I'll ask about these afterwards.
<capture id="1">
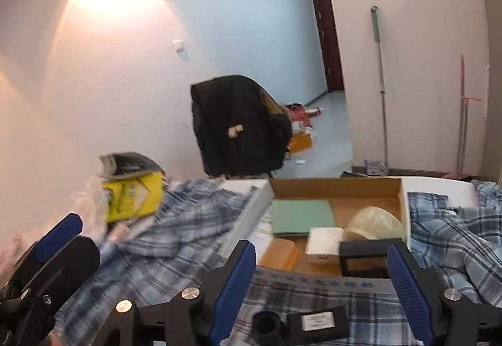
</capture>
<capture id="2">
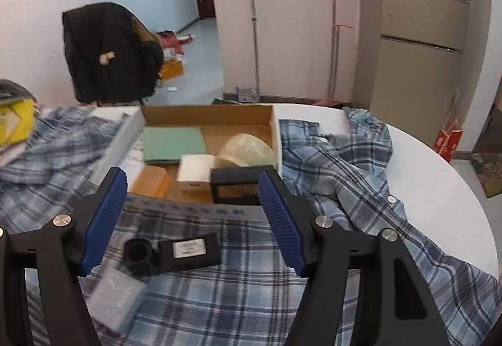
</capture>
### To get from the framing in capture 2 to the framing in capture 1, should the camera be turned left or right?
left

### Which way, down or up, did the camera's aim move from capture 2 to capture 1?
up

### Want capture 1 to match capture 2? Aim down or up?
down

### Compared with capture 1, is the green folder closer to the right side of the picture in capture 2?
no

